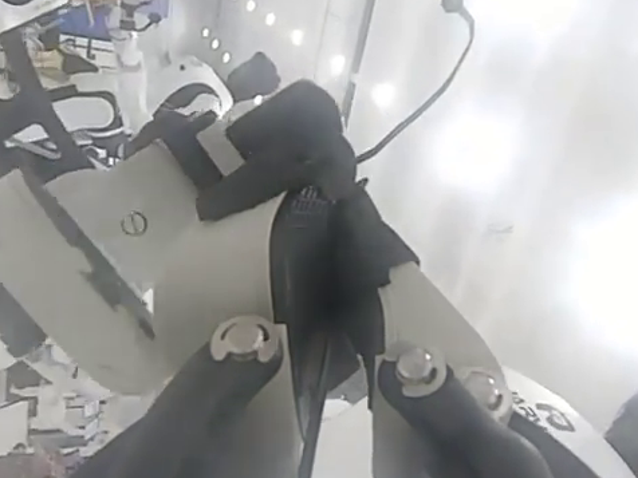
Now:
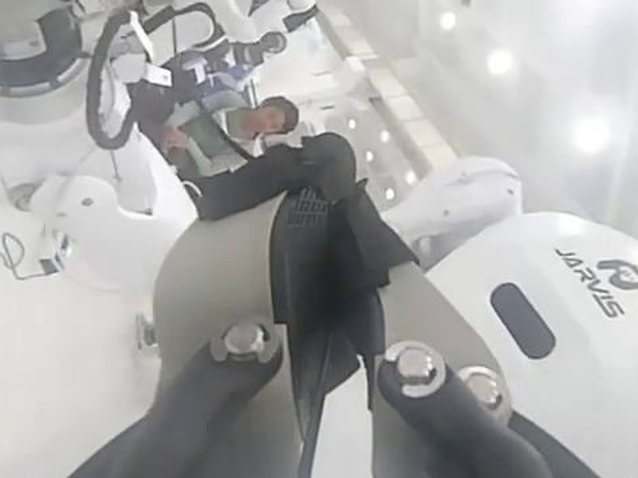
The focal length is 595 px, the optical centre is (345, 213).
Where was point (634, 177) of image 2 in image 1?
hidden
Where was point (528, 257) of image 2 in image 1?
hidden
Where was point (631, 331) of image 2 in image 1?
hidden
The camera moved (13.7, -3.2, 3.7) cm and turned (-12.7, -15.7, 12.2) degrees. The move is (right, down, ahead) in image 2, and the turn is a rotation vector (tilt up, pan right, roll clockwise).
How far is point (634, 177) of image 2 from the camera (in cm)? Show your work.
Same point in image 1: hidden, so can't triangulate
Estimated depth: about 502.8 cm
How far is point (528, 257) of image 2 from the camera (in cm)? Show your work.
Same point in image 1: hidden, so can't triangulate
Estimated depth: about 45.1 cm
